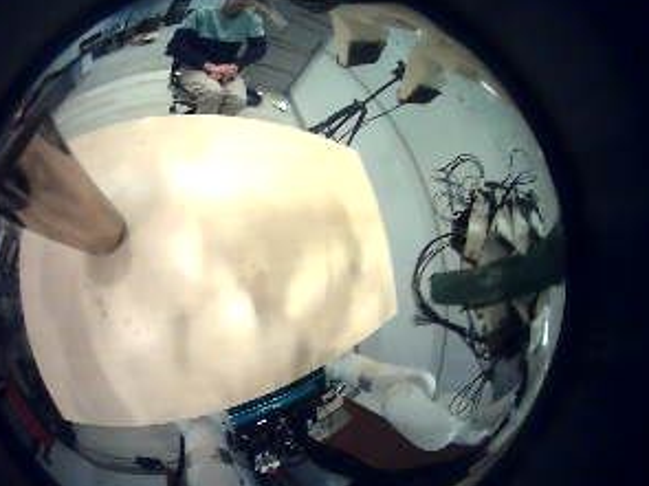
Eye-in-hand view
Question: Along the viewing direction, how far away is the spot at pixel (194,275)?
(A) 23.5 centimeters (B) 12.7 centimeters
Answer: A

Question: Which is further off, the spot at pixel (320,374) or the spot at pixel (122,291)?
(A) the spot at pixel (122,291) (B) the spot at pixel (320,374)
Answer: B

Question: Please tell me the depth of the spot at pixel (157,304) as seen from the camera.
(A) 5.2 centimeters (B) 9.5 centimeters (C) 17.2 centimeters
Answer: C

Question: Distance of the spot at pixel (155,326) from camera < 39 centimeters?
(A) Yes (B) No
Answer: A

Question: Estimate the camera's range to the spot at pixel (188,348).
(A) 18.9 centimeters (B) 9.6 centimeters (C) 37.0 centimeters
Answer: A

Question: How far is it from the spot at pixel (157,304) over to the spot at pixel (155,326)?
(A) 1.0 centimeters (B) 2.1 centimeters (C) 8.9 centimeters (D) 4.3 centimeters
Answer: D

